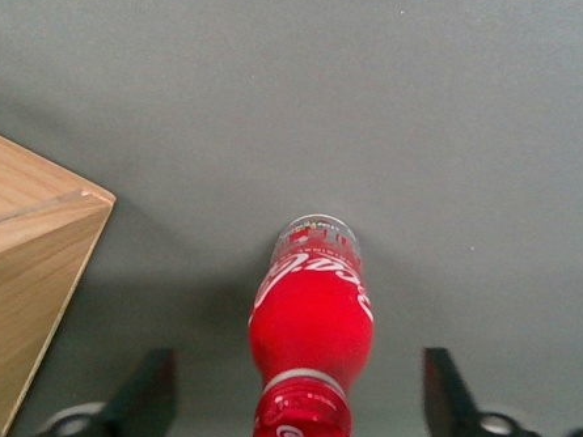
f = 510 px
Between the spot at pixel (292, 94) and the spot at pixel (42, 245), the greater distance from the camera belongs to the spot at pixel (292, 94).
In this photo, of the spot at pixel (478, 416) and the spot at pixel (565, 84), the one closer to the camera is the spot at pixel (478, 416).
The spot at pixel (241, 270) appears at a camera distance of 32.1 cm.
